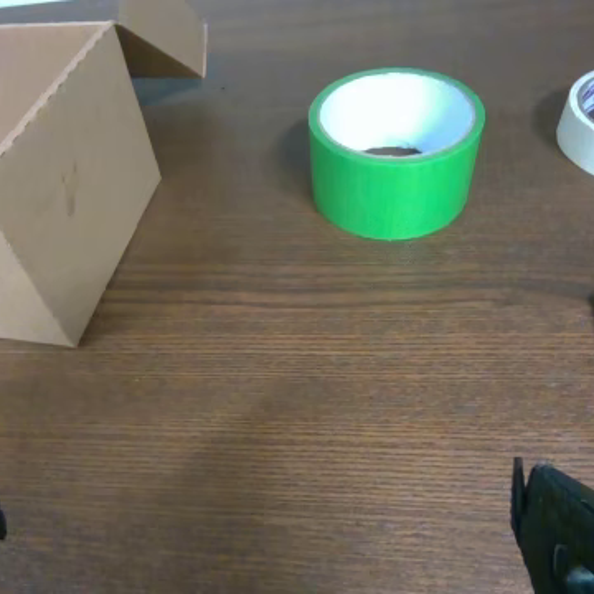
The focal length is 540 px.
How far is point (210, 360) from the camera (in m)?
0.255
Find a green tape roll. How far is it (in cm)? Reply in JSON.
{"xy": [390, 109], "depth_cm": 31.8}
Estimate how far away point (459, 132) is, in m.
0.290
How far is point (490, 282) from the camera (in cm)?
26.5
